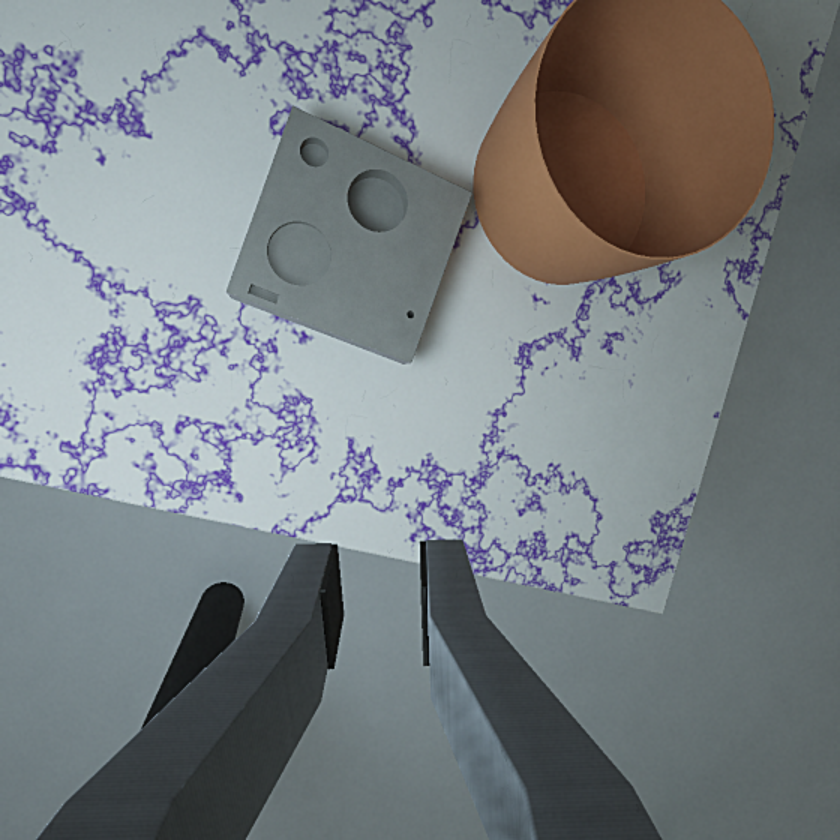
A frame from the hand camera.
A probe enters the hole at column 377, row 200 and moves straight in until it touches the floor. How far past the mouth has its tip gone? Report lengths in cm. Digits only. 1.9
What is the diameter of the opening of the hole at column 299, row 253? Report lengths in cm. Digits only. 5.0
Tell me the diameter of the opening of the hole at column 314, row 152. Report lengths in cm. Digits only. 2.3
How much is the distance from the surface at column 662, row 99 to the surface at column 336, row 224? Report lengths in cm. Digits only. 30.8
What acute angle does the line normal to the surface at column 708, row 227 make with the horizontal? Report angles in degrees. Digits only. 1
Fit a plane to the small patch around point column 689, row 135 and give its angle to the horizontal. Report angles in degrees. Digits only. 87
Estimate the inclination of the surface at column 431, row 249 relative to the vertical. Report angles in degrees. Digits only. 90
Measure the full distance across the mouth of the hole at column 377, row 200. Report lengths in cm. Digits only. 5.0
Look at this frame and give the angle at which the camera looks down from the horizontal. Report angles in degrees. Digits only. 76
